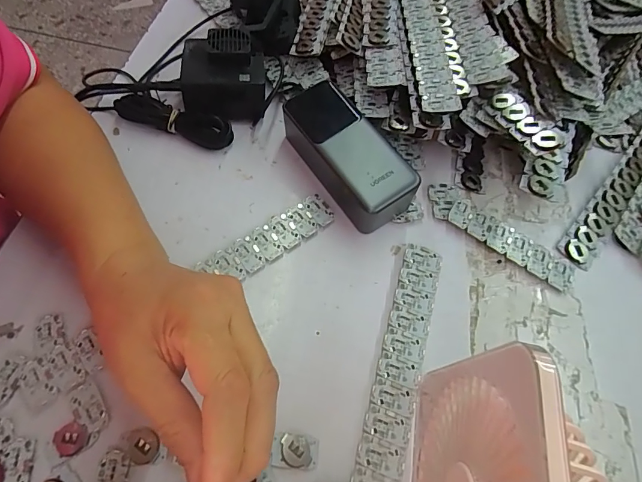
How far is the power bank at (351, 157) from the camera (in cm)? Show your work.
Edges: (301, 92), (399, 214)
Real span ≈ 13.6 cm
Span in pixels = sqrt((399 - 301)^2 + (214 - 92)^2) = 156 px
Focal length ≈ 400 px
Depth = focal length * real span / span in pixels = 400 * 13.6 / 156 = 34.9 cm
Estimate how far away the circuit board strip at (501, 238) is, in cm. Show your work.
Edges: (427, 191), (572, 277)
Real span ≈ 14.6 cm
Span in pixels = sqrt((572 - 427)^2 + (277 - 191)^2) = 169 px
Depth = focal length * real span / span in pixels = 400 * 14.6 / 169 = 34.6 cm
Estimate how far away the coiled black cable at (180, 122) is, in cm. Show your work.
Edges: (114, 101), (232, 141)
Real span ≈ 11.8 cm
Span in pixels = sqrt((232 - 114)^2 + (141 - 101)^2) = 125 px
Depth = focal length * real span / span in pixels = 400 * 11.8 / 125 = 37.8 cm
